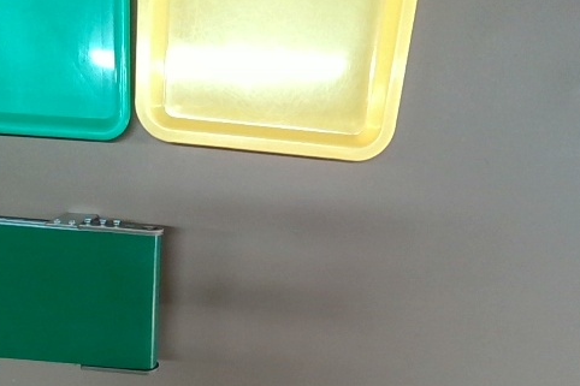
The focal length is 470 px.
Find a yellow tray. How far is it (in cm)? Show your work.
Location: (276, 141)
Opposite edges: (137, 63), (405, 67)
Span in the image = sqrt((405 - 137)^2 + (67 - 63)^2) = 268 px
Real span ≈ 26.7 cm
Depth = focal length * real span / span in the image = 470 * 26.7 / 268 = 46.8 cm
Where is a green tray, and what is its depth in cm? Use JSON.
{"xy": [0, 124], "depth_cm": 47.9}
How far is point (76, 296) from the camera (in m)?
0.479
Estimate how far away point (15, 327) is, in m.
0.487
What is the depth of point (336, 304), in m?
0.556
